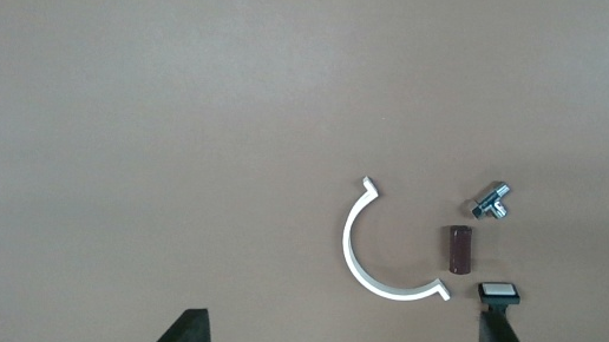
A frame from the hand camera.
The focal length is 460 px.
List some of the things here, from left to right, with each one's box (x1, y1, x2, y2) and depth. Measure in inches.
white curved plastic piece: [342, 177, 451, 301]; 24.8 in
dark brown cylinder: [450, 225, 472, 275]; 24.0 in

